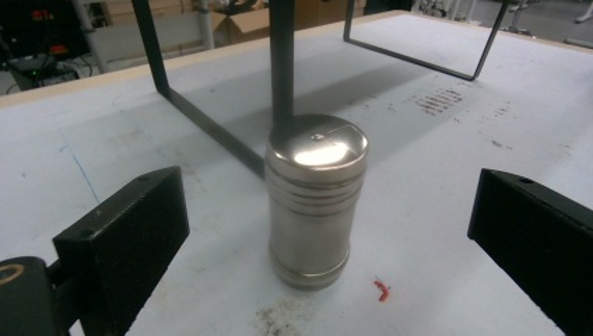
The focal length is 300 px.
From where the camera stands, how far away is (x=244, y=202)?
0.203 m

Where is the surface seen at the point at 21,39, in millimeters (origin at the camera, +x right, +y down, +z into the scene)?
(-1770, -826, 1942)

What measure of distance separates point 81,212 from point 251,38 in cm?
225.6

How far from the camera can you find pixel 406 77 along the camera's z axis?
374mm

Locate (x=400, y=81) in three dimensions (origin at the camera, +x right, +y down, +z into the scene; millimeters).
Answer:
(124, -104, 363)

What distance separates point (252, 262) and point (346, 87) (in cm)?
24.5

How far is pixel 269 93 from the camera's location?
331 mm

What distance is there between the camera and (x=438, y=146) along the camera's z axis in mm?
259

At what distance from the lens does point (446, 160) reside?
24.4 cm

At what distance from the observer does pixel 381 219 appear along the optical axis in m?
0.194

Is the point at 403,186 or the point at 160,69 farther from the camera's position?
the point at 160,69

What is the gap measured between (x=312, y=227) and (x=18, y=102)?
35.1 cm

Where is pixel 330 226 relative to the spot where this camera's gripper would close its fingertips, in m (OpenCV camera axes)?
(0.004, 0.016, 0.011)

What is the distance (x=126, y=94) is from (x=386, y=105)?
275 mm

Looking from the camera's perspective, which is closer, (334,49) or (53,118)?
(53,118)

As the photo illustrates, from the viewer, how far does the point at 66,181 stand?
8.47 inches

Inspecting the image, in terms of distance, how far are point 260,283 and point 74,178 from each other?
0.163 metres

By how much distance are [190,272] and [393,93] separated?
27.8 centimetres

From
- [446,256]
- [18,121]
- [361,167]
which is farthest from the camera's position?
[18,121]

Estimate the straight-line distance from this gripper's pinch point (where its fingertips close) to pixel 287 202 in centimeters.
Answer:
1.5

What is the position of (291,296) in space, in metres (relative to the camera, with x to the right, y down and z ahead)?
(-0.003, 0.064, 0.153)

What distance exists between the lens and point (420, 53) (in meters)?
0.447

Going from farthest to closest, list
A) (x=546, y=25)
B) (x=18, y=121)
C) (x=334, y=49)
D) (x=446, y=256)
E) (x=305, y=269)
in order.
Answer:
1. (x=546, y=25)
2. (x=334, y=49)
3. (x=18, y=121)
4. (x=446, y=256)
5. (x=305, y=269)

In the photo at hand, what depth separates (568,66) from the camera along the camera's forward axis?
0.421 m

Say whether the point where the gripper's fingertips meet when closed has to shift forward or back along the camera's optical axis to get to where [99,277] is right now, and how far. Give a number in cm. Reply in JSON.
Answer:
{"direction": "back", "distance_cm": 5.4}

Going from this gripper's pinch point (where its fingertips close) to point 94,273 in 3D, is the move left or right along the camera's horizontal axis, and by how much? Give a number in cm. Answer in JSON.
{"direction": "left", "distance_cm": 4.9}

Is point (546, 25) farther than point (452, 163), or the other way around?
point (546, 25)
